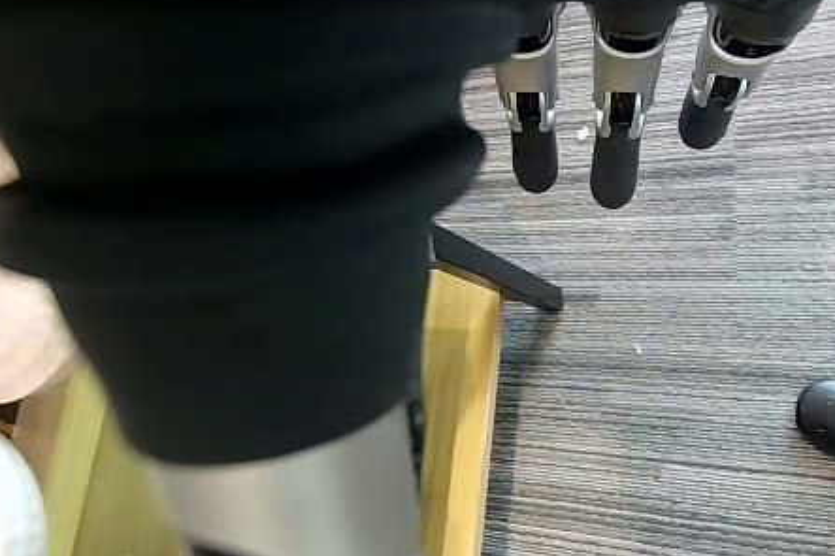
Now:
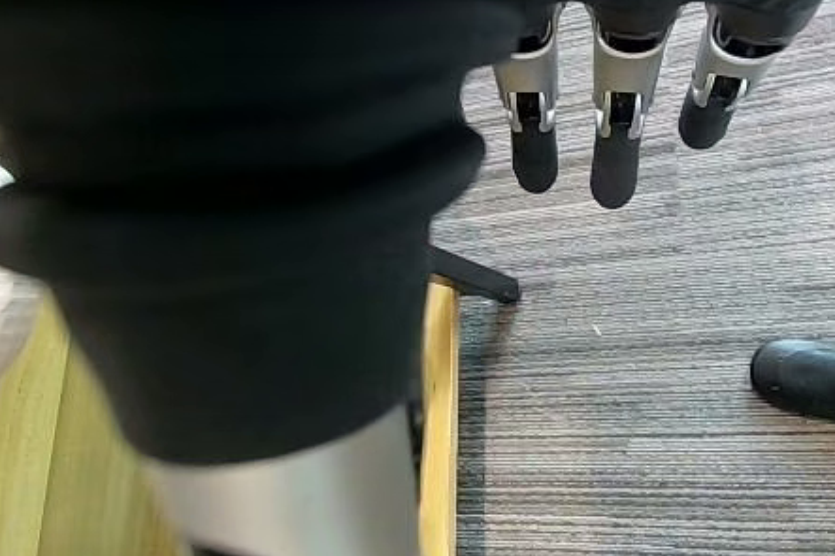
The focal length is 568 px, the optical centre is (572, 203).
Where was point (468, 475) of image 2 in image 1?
[496, 481]
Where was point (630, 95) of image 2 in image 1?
on the gripper
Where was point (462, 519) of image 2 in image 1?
[488, 525]
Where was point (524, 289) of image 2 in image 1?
[567, 299]
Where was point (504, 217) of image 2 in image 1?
[552, 224]
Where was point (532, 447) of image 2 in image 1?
[562, 461]
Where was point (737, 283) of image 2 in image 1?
[789, 316]
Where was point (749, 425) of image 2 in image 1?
[790, 465]
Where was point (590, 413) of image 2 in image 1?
[625, 433]
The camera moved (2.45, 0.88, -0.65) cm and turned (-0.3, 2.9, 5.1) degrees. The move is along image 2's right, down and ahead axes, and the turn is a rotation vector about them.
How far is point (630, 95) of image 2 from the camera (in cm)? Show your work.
Match in image 1: it moves with the camera, so can't triangulate
Depth: about 15.0 cm
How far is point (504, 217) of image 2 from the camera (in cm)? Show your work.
Match in image 1: (552, 224)
Lens distortion: small
With the camera's turn undone = (552, 224) rotated by (0.3, -2.9, -5.1) degrees = (525, 224)
Shift in x = 525 - 504 = 21 px
Pixels from centre = 525 - 572 = -47 px
Depth = (focal length * move right - pixels from centre * move ahead) / shift = (568 * 2.45 - (-47) * (-0.65)) / 21 = (1391.6 - 30.55) / 21 = 1361.05 / 21 = 64.8 cm
